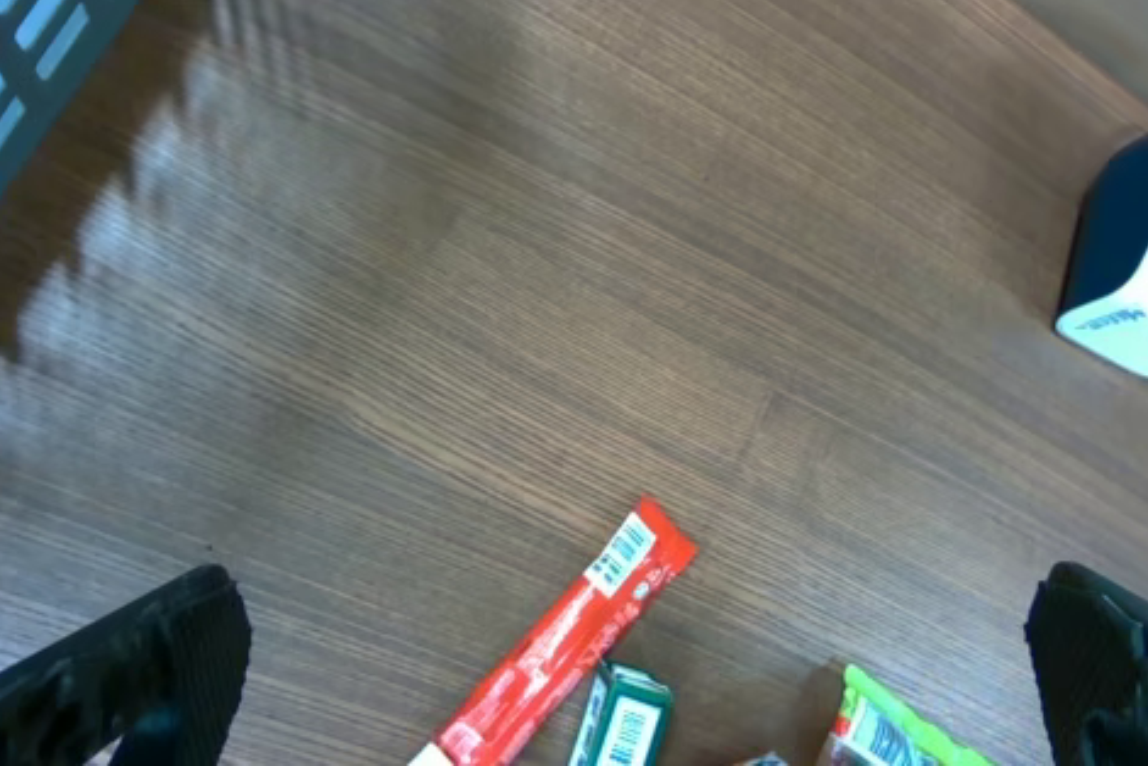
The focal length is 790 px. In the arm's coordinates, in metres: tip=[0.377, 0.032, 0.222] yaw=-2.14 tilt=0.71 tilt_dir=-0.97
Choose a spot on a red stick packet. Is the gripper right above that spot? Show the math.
Red stick packet: pixel (649, 550)
Spot straight below the gripper: (446, 516)
Gap right in the image: about 0.084 m
Gap up in the image: about -0.014 m
Image right, in the arm's axes = (cos(yaw), sin(yaw)) = (cos(-2.14), sin(-2.14)) = (-0.539, -0.842)
Image up, in the arm's axes = (-sin(yaw), cos(yaw)) = (0.842, -0.539)
Move = gap right * image right + gap up * image up = 0.084 * (-0.539, -0.842) + (-0.014) * (0.842, -0.539) = (-0.057, -0.063) m
New position = tip + move = (0.377, 0.032) + (-0.057, -0.063) = (0.320, -0.031) m
Length of the move = sqrt((-0.057)^2 + (-0.063)^2) = 0.085 m
Lined up (within 0.02 m)? 0.085 >= 0.02, so no
